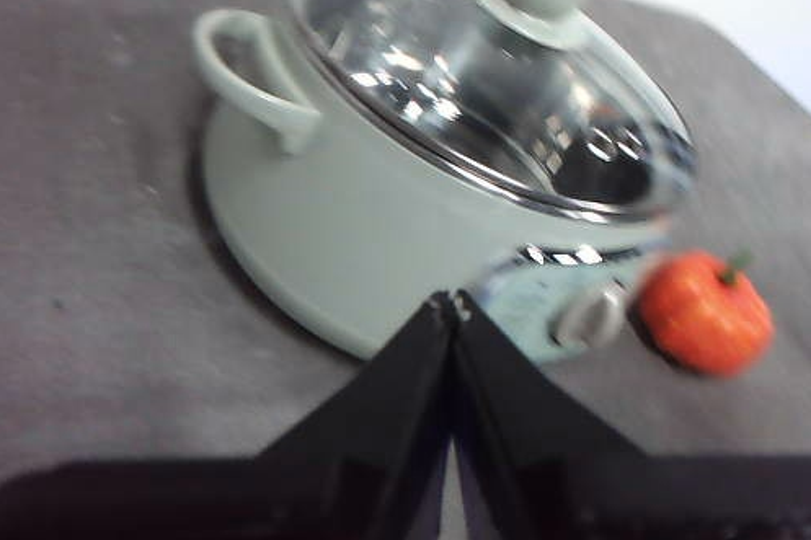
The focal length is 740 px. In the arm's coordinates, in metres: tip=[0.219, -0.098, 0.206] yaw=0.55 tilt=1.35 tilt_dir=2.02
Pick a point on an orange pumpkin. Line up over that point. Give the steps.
Orange pumpkin: at (704, 312)
Where the gripper would land: below the picture
Gap right in the picture ~ 0.244 m
Gap up in the picture ~ 0.236 m
Picture right, in the arm's axes = (cos(yaw), sin(yaw)) = (cos(0.55), sin(0.55)) = (0.853, 0.523)
Picture up, in the arm's axes = (-sin(yaw), cos(yaw)) = (-0.523, 0.853)
Move = gap right * picture right + gap up * picture up = 0.244 * (0.853, 0.523) + 0.236 * (-0.523, 0.853) = (0.085, 0.329) m
Goal = tip + move = (0.219, -0.098) + (0.085, 0.329) = (0.304, 0.231) m
Length of the move = sqrt(0.085**2 + 0.329**2) = 0.340 m
Lined up to begin with (within 0.02 m)? 0.340 >= 0.02, so no
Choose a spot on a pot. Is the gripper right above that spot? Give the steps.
Pot: at (392, 185)
Where the gripper would land: below the picture
Gap right in the picture ~ 0.012 m
Gap up in the picture ~ 0.145 m
Picture right, in the arm's axes = (cos(yaw), sin(yaw)) = (cos(0.55), sin(0.55)) = (0.853, 0.523)
Picture up, in the arm's axes = (-sin(yaw), cos(yaw)) = (-0.523, 0.853)
Move = gap right * picture right + gap up * picture up = 0.012 * (0.853, 0.523) + 0.145 * (-0.523, 0.853) = (-0.066, 0.130) m
Goal = tip + move = (0.219, -0.098) + (-0.066, 0.130) = (0.153, 0.032) m
Length of the move = sqrt((-0.066)**2 + 0.130**2) = 0.146 m
Lined up (within 0.02 m)? 0.146 >= 0.02, so no
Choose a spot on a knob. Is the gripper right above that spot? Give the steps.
Knob: at (591, 320)
Where the gripper would land: below the picture
Gap right in the picture ~ 0.122 m
Gap up in the picture ~ 0.143 m
Picture right, in the arm's axes = (cos(yaw), sin(yaw)) = (cos(0.55), sin(0.55)) = (0.853, 0.523)
Picture up, in the arm's axes = (-sin(yaw), cos(yaw)) = (-0.523, 0.853)
Move = gap right * picture right + gap up * picture up = 0.122 * (0.853, 0.523) + 0.143 * (-0.523, 0.853) = (0.029, 0.186) m
Goal = tip + move = (0.219, -0.098) + (0.029, 0.186) = (0.248, 0.088) m
Length of the move = sqrt(0.029**2 + 0.186**2) = 0.188 m
Lined up (within 0.02 m)? 0.188 >= 0.02, so no
